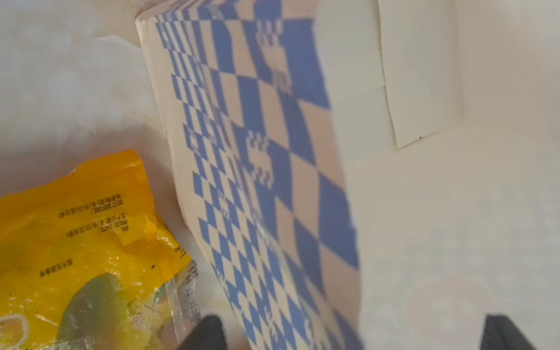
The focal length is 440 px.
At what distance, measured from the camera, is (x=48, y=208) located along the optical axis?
0.290 m

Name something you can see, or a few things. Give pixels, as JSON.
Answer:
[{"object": "paper bag", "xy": [256, 133]}]

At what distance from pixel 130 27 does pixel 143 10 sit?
1.4cm

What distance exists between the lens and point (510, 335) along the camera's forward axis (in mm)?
84

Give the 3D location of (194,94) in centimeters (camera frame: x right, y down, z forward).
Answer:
(-3.3, -3.1, 17.9)

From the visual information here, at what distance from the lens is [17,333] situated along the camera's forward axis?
0.286 m

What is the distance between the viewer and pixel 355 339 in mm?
83

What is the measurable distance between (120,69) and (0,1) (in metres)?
0.072

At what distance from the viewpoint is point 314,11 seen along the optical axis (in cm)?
6.7

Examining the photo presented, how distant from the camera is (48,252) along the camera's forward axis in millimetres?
286

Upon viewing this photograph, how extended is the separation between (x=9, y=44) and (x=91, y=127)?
0.065m

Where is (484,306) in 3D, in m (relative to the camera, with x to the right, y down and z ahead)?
(0.116, 0.068, 0.248)

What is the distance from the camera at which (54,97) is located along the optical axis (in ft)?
0.989

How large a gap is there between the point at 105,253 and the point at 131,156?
5.7cm

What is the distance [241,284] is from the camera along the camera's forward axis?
21.1cm
